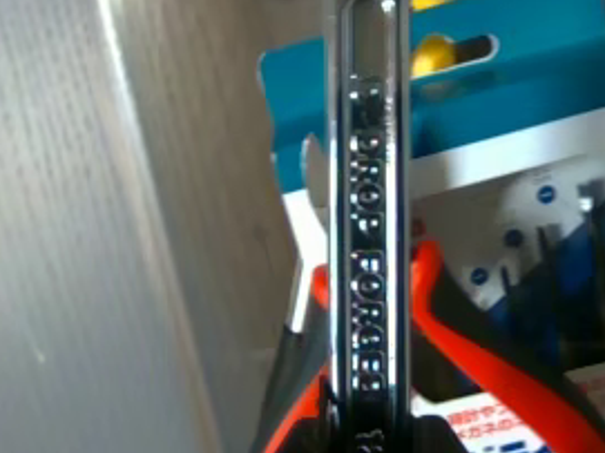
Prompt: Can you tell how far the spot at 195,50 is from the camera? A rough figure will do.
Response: about 19 centimetres

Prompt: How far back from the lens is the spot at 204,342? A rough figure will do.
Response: about 21 centimetres

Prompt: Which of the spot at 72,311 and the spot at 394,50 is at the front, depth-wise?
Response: the spot at 394,50

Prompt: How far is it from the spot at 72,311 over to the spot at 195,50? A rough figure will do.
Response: about 8 centimetres

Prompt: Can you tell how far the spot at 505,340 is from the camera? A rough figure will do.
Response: about 14 centimetres

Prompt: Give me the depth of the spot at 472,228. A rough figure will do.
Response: about 14 centimetres

